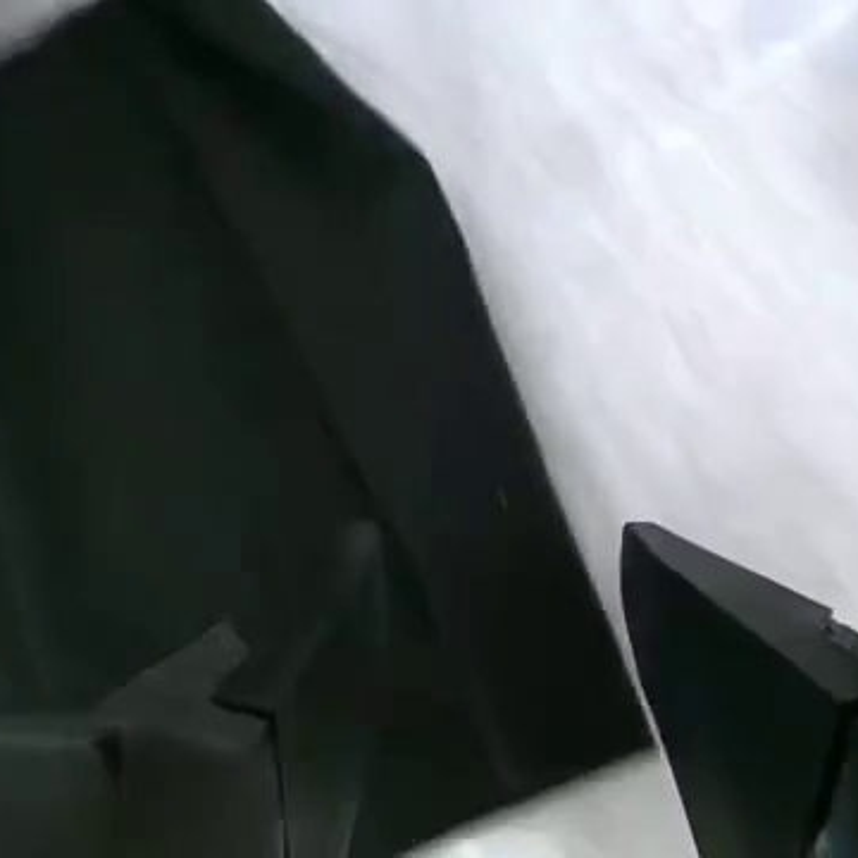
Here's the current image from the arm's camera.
Prompt: How far laterally do the gripper fingers have to travel to be aligned with the towel at pixel [27, 430], in centimetres?
Response: The TCP must translate sideways to align with the towel at pixel [27, 430], by 11 centimetres to the left.

Prompt: what depth is the towel at pixel [27, 430] at
Measure in centimetres.
Response: The estimated depth of the towel at pixel [27, 430] from the camera is 19 centimetres.

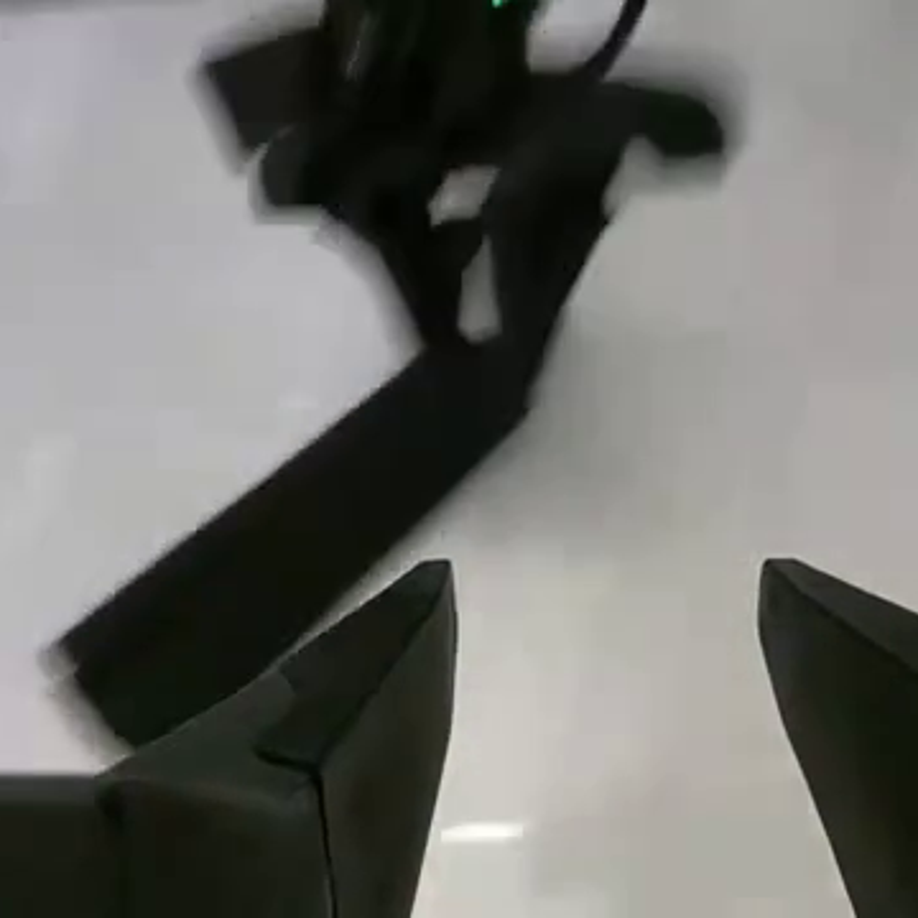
Prompt: How far laterally do the gripper fingers have to travel to be aligned with the towel at pixel [345, 534], in centimetres?
Response: The TCP must translate sideways to align with the towel at pixel [345, 534], by 9 centimetres to the left.

Prompt: what depth is the towel at pixel [345, 534] at
Measure in centimetres.
Response: The estimated depth of the towel at pixel [345, 534] from the camera is 36 centimetres.

